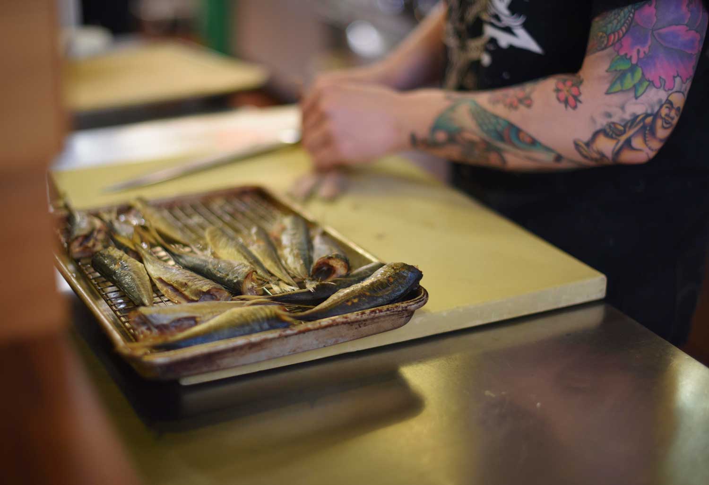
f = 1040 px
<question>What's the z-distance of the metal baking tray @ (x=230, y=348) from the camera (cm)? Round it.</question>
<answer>approximately 78cm</answer>
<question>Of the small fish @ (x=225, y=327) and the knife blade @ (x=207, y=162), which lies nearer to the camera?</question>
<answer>the small fish</answer>
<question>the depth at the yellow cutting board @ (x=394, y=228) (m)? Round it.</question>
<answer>approximately 1.05m</answer>
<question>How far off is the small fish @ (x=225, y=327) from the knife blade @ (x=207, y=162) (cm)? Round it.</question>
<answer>approximately 45cm</answer>
